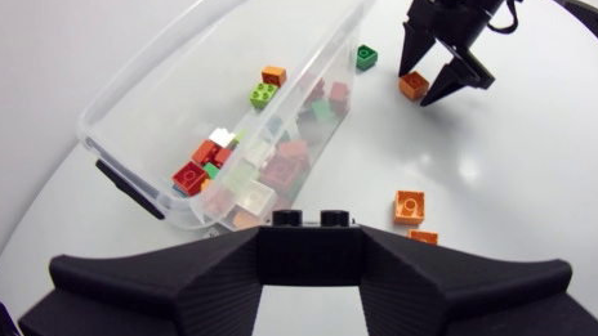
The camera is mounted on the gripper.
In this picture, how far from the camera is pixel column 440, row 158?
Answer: around 331mm
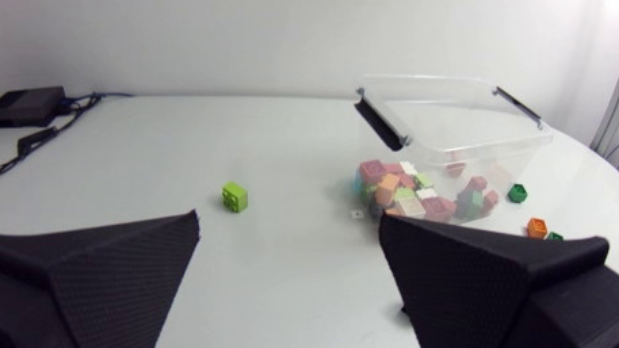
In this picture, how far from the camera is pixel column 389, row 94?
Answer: around 429mm
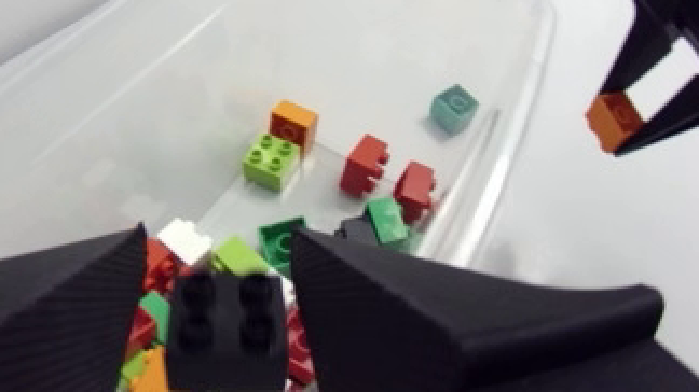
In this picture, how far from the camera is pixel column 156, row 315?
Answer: around 256mm
